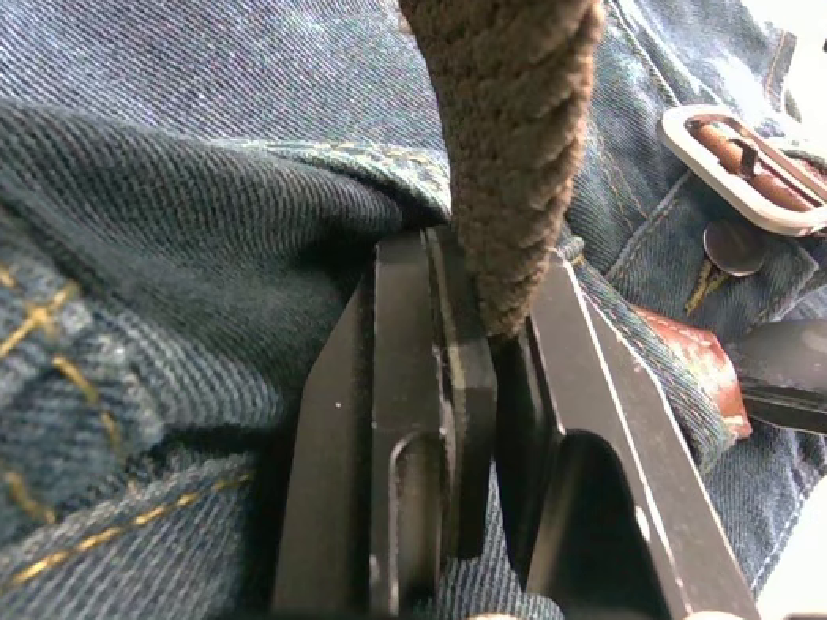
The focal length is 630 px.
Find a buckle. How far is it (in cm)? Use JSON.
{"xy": [769, 190], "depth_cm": 14.4}
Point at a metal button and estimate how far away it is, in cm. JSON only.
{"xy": [734, 245], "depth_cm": 15.6}
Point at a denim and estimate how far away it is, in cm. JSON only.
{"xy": [172, 112], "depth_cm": 9.7}
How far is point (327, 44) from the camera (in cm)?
12.1
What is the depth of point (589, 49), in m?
0.05
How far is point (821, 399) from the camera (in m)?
0.14
